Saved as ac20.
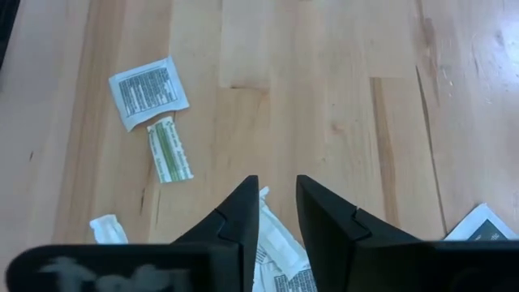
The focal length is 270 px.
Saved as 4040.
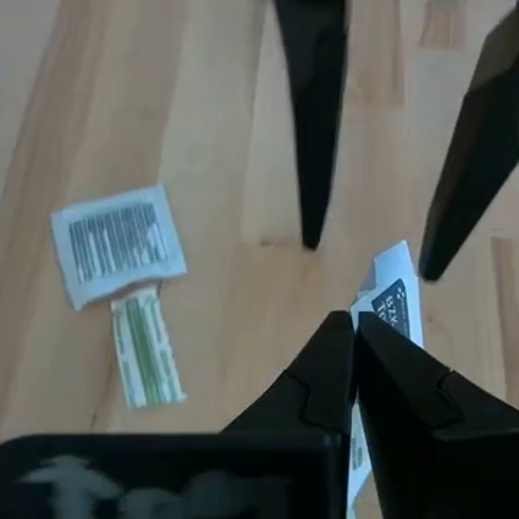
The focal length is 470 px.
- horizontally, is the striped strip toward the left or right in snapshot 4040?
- left
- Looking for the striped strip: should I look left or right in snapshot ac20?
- left
